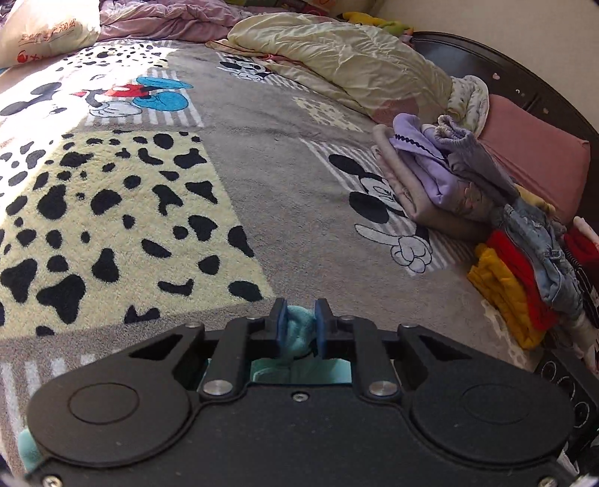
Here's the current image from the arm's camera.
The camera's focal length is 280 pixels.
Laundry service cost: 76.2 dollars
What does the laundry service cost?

The laundry service costs 76.2 dollars.

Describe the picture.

A black gripper with teal fabric between its fingers is over a bed with a grey cartoon-mouse blanket, rumpled bedding and piles of folded clothes.

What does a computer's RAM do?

RAM temporarily holds the data and programs a computer is currently using.

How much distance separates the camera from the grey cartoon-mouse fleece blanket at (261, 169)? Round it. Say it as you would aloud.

thirteen inches

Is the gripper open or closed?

The gripper is mostly closed, with teal fabric between its fingers.

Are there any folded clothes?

Yes, stacked on the right.

